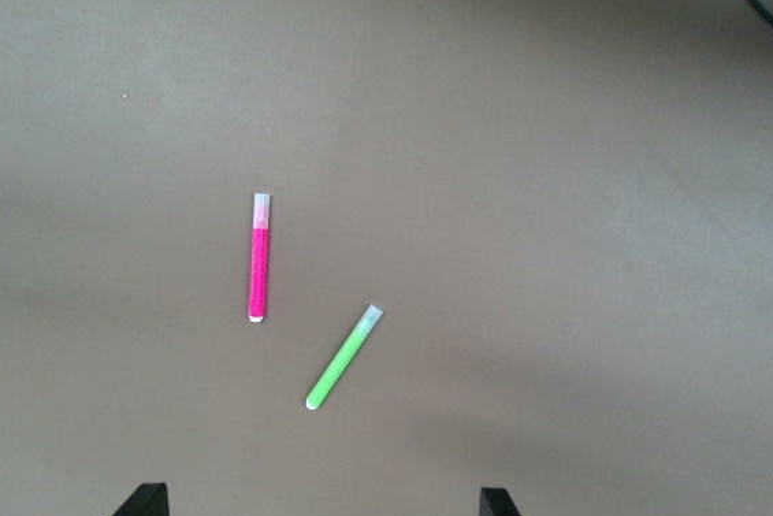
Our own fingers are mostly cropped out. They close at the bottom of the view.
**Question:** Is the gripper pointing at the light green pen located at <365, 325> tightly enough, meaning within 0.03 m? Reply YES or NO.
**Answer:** YES.

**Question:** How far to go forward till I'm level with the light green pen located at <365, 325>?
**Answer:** The light green pen located at <365, 325> is 0.391 m ahead.

